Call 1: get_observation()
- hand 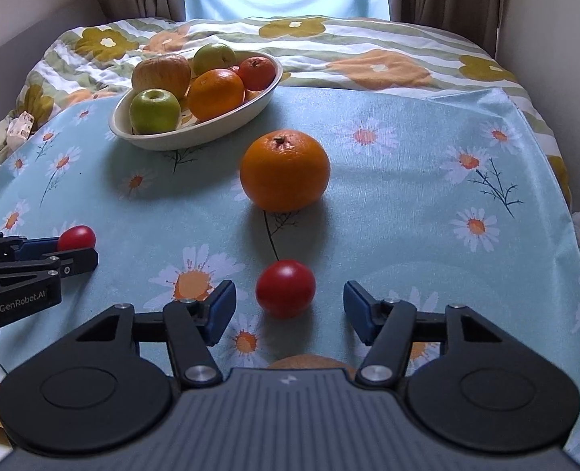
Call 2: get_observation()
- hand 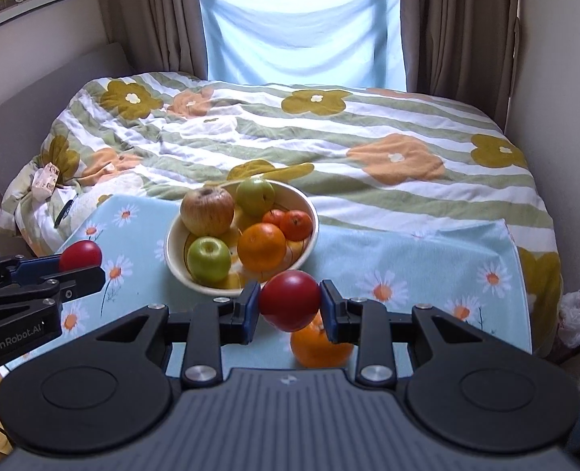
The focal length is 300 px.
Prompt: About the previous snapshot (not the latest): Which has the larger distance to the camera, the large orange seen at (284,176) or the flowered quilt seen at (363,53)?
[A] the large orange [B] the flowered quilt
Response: [B] the flowered quilt

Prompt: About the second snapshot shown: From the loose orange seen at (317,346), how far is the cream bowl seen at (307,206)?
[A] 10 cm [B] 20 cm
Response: [B] 20 cm

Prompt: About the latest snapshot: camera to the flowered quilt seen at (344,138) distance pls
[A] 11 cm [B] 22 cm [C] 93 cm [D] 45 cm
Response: [C] 93 cm

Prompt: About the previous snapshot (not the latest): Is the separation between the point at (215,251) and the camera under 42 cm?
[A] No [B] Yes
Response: [B] Yes

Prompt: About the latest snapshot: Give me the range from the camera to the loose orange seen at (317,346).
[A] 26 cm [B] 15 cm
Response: [A] 26 cm

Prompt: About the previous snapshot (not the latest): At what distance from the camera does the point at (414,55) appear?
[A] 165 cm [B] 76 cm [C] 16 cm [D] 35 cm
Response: [B] 76 cm

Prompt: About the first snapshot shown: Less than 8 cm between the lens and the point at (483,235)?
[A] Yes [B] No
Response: [B] No

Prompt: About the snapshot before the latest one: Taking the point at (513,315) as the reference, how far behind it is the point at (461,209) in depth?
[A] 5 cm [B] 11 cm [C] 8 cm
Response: [A] 5 cm

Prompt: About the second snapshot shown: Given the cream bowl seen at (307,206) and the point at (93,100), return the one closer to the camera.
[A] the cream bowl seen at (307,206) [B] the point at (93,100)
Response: [A] the cream bowl seen at (307,206)

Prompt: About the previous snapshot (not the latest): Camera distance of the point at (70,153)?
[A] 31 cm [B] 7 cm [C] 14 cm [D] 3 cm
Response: [A] 31 cm

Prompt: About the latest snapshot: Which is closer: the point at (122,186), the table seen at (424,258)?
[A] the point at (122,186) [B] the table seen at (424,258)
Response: [B] the table seen at (424,258)

